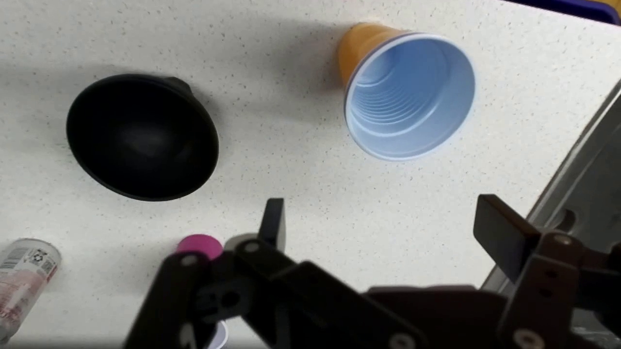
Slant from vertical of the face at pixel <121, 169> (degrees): 13 degrees
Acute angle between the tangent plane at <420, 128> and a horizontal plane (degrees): 80 degrees
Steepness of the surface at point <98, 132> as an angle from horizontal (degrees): 67 degrees
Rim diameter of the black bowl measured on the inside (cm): 11.4 cm
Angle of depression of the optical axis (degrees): 56 degrees
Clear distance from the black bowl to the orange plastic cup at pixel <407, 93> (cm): 11.1 cm
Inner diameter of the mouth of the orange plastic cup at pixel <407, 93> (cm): 8.5 cm
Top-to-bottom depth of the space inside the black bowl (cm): 5.1 cm
